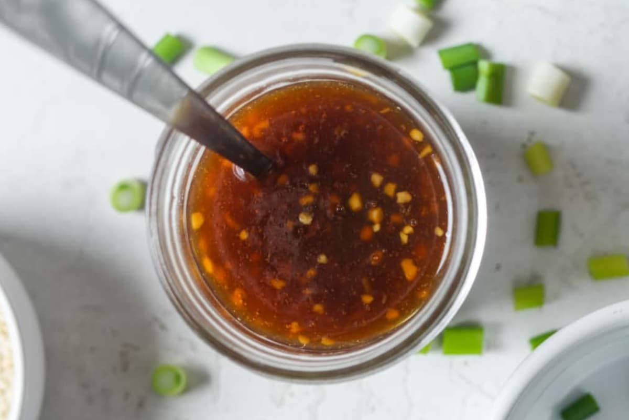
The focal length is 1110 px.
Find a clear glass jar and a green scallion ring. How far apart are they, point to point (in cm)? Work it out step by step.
Clear glass jar: at (185, 263), depth ≈ 26.8 cm
Green scallion ring: at (210, 59), depth ≈ 28.6 cm
Difference across the image ≈ 5.2 cm
Depth difference = 28.6 - 26.8 = 1.8 cm
Total distance = sqrt(difference across the image^2 + depth difference^2) = sqrt(5.2^2 + 1.8^2) = 5.5 cm
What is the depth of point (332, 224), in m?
0.257
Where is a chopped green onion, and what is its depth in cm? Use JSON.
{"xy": [548, 84], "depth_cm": 28.0}
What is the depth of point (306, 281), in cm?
25.7
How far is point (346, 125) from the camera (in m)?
0.259
